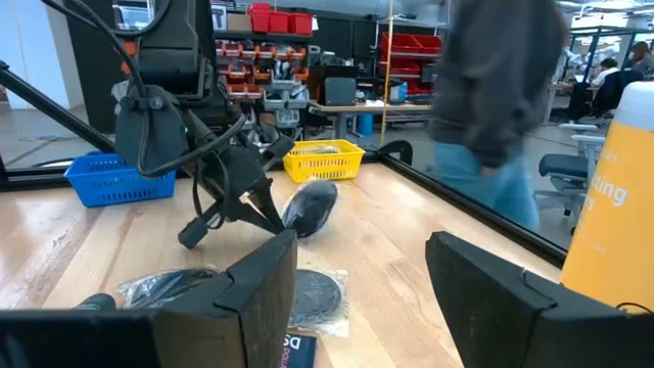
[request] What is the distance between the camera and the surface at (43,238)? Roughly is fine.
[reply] The camera is 0.42 m from the surface at (43,238).
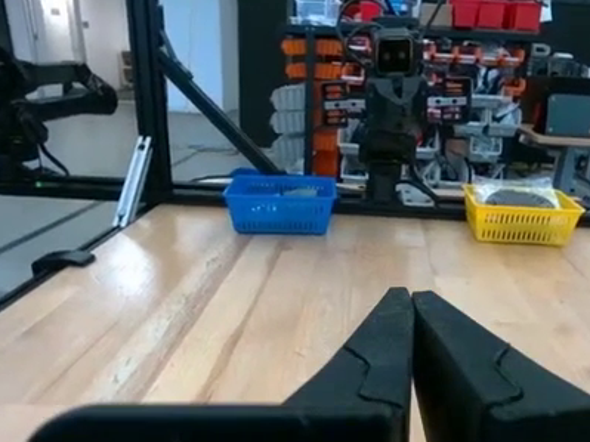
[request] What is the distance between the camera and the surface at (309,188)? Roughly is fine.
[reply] The camera is 0.73 m from the surface at (309,188).
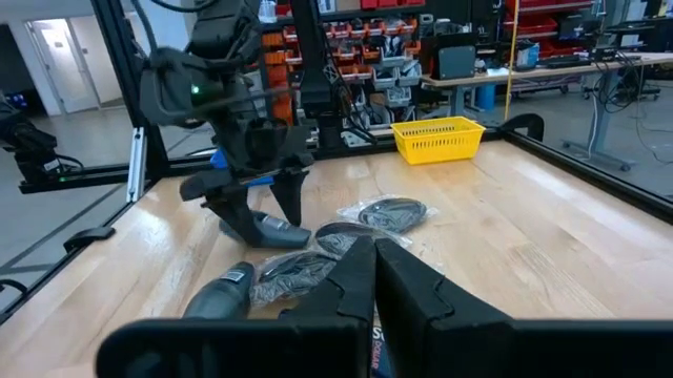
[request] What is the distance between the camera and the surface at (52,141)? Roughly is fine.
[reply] The camera is 0.68 m from the surface at (52,141).
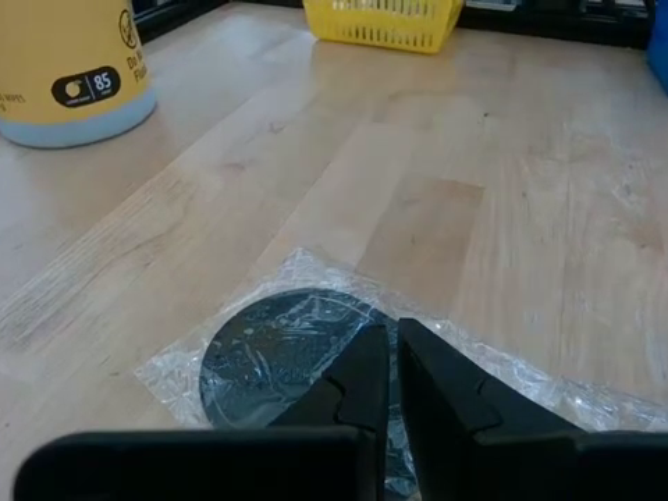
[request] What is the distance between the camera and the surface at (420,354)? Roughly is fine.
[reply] The camera is 0.08 m from the surface at (420,354).
